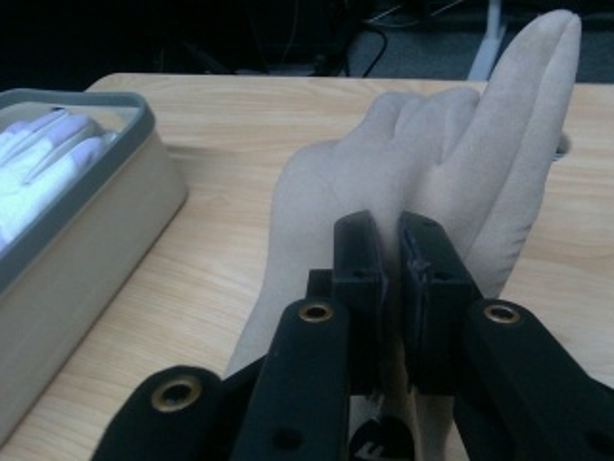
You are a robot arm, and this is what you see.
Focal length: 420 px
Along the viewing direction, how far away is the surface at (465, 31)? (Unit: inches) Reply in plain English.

The surface at (465, 31) is at a depth of 61.6 inches.

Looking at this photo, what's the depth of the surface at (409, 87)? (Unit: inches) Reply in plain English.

The z-distance from the camera to the surface at (409, 87) is 15.8 inches.

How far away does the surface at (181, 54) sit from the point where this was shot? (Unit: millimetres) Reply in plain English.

The surface at (181, 54) lies at roughly 1335 millimetres from the camera.

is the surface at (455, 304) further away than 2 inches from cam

yes

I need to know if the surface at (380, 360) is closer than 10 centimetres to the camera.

yes

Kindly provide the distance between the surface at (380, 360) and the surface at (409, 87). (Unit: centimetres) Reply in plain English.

The actual distance between the surface at (380, 360) and the surface at (409, 87) is close to 36.9 centimetres.

